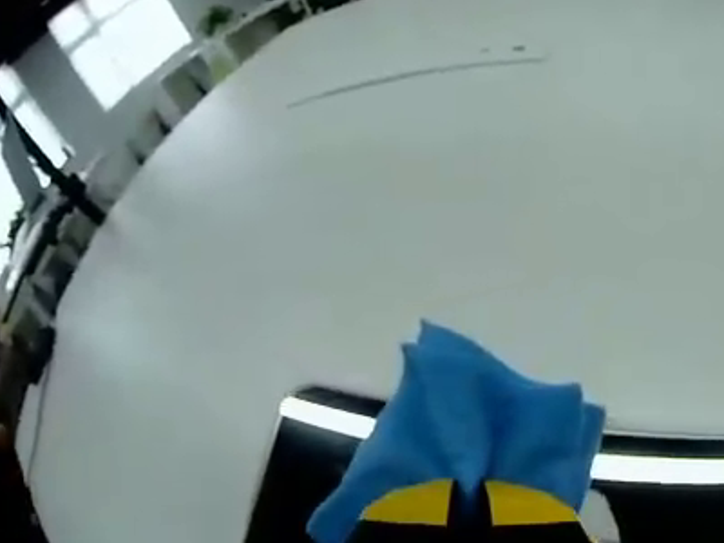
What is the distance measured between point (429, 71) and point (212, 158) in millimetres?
287

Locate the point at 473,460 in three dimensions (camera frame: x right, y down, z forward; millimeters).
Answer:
(31, 56, 100)

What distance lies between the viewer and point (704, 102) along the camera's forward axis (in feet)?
0.57

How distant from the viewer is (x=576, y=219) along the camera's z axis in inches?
6.53

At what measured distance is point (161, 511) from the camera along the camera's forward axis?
0.18m

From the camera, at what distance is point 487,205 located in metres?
0.20

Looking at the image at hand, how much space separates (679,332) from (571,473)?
7.9cm

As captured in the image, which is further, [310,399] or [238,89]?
[238,89]

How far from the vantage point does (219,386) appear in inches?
8.35

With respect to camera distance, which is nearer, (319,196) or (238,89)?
(319,196)

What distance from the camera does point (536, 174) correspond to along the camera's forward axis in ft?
0.64

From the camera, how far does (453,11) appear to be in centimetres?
46.3

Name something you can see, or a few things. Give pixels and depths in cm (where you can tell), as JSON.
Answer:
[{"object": "white table", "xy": [574, 178], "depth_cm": 18.2}, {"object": "glossy dark mirror", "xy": [719, 540]}, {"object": "potted plant", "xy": [218, 22]}]

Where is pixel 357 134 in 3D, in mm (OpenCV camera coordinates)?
(-8, -115, 309)

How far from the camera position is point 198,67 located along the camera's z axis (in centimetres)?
357.3

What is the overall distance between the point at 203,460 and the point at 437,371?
0.15 m

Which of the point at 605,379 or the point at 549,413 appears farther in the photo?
the point at 605,379

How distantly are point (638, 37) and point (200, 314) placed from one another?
467 millimetres
